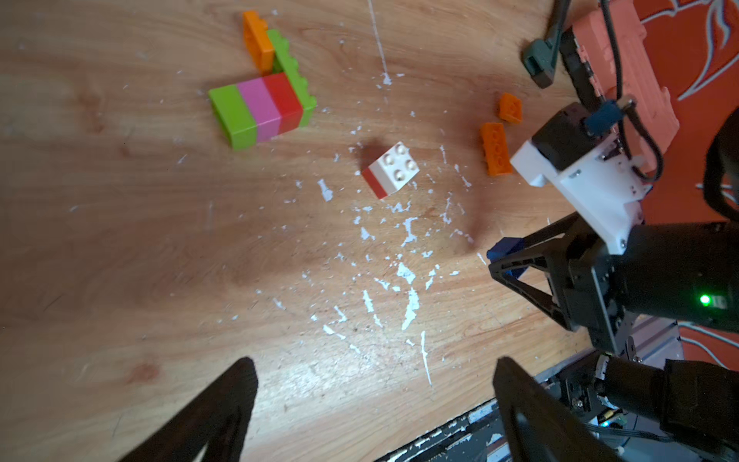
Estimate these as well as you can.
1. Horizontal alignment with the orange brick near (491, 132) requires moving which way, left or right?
Right.
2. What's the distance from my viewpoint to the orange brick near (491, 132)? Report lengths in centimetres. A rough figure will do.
33 cm.
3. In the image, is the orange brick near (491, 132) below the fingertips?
No.
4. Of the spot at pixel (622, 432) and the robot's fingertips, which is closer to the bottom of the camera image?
The spot at pixel (622, 432).
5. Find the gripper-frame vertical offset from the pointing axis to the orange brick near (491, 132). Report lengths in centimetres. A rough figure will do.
Up: 4 cm.
